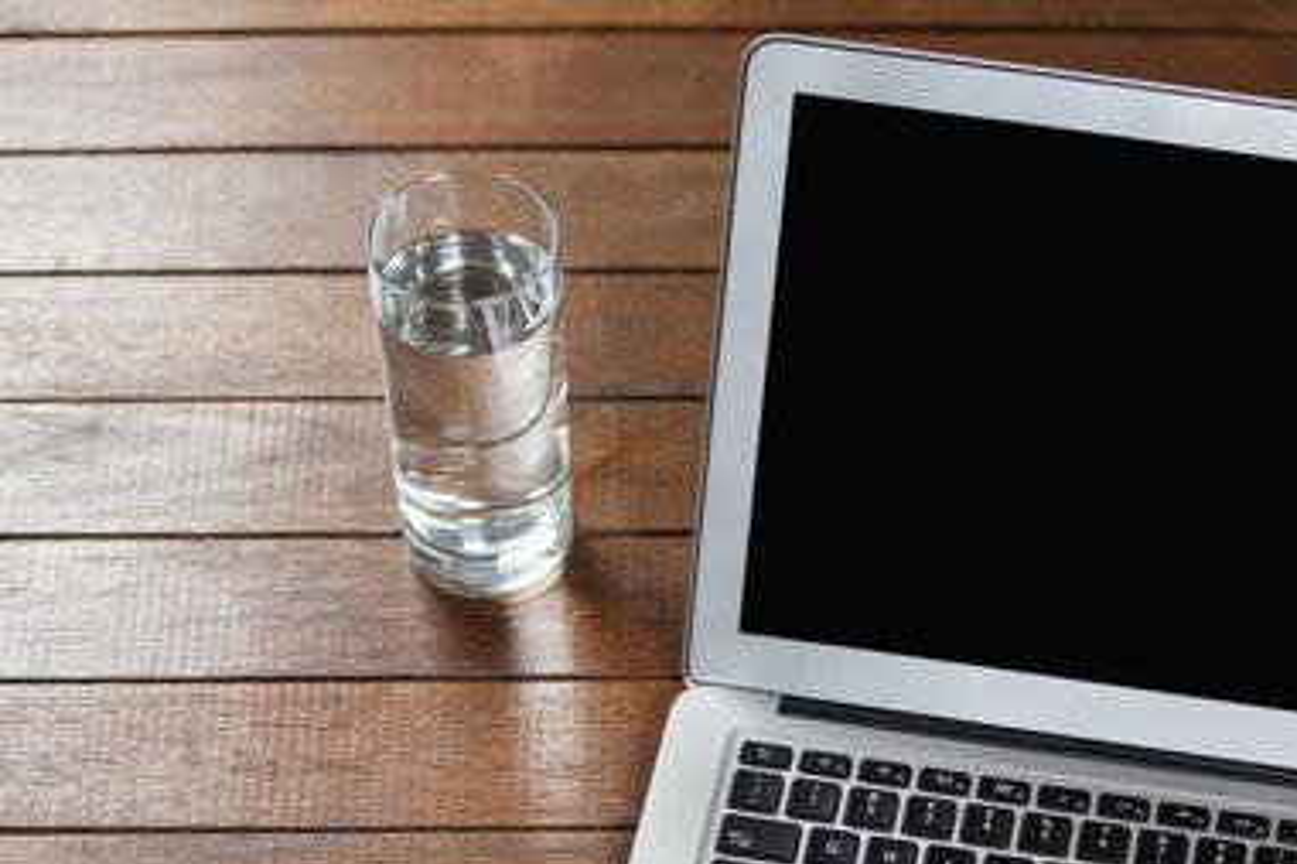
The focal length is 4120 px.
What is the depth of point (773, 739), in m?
1.327
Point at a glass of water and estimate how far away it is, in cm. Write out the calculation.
Location: (472, 380)
Opposite edges: (455, 172), (493, 595)
Size in pixels = sqrt((493 - 455)^2 + (595 - 172)^2) = 425 px
Real size ≈ 14.1 cm
Distance = focal length * real size / size in pixels = 4120 * 14.1 / 425 = 136.7 cm
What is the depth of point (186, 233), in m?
1.460
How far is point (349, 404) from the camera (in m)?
1.428
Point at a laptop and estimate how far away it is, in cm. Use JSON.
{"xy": [1158, 722], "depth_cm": 131.5}
